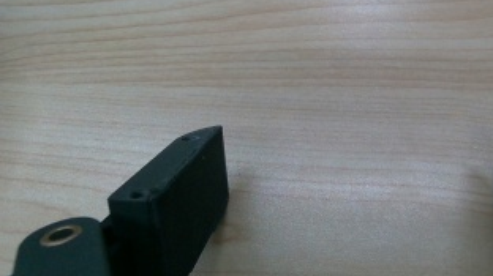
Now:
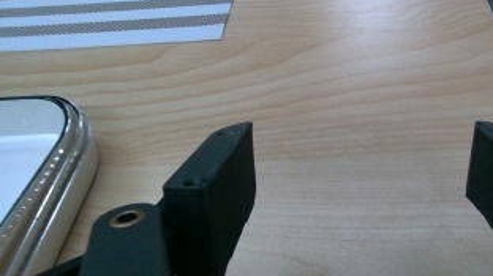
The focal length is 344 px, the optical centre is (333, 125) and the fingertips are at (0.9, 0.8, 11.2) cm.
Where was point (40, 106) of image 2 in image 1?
out of view
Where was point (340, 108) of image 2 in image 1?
[293, 27]
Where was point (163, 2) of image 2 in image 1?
out of view
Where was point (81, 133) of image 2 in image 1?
out of view
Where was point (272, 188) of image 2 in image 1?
[187, 122]
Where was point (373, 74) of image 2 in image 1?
out of view
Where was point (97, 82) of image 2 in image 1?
out of view
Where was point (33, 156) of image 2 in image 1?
out of view
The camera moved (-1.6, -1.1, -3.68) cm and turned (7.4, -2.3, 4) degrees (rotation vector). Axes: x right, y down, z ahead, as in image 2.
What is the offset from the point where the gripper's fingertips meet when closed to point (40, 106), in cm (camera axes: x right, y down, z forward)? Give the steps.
In image 1: out of view, so can't triangulate
Depth by eye ≈ 16.0 cm
Right of the camera ≈ -13.8 cm
Down from the camera ≈ -0.9 cm
From the fingertips = (right, down, depth) − fingertips = (-13.8, -0.9, 16.0) − (0.9, 0.8, 11.2) = (-14.7, -1.7, 4.8) cm
If I closed now, would that point be between the fingertips? no
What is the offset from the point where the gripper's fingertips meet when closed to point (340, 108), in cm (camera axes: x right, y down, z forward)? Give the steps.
In image 1: (293, 27)
Lens distortion: small
Corrected for the turn = (293, 27) rotated by (-7.4, 2.3, -4) degrees = (303, 76)
Disparity in x = 303 − 340 = -37 px
Pixels from centre = 303 − 333 = -30 px
Depth = (focal length × move right − pixels from centre × move ahead) ÷ disparity = (344 × (-1.6) − (-30) × (-3.68)) ÷ (-37) = (-550.4 − 110.4) ÷ (-37) = -660.8 ÷ (-37) = 17.9 cm
Right of the camera = (x − centre x) × depth ÷ focal length = (340 − 333) × 17.9 ÷ 344 = 0.4 cm
Down from the camera = (y − centre y) × depth ÷ focal length = (108 − 125) × 17.9 ÷ 344 = -0.9 cm
From the fingertips = (right, down, depth) − fingertips = (0.4, -0.9, 17.9) − (0.9, 0.8, 11.2) = (-0.5, -1.7, 6.7) cm
If I closed now, would that point be between the fingertips? no
